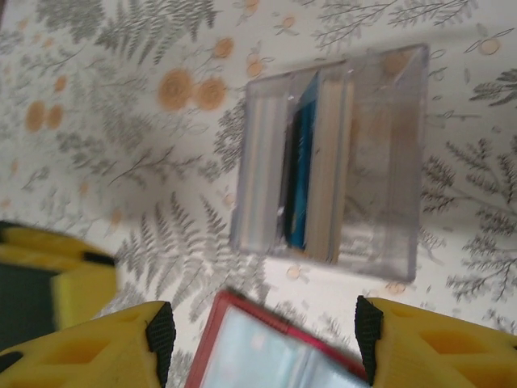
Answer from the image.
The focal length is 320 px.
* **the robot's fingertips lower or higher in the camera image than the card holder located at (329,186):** Lower.
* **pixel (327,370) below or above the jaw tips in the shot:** Below.
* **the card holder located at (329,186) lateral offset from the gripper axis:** Right 1.2 in.
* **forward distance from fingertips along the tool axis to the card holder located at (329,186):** 2.4 in.
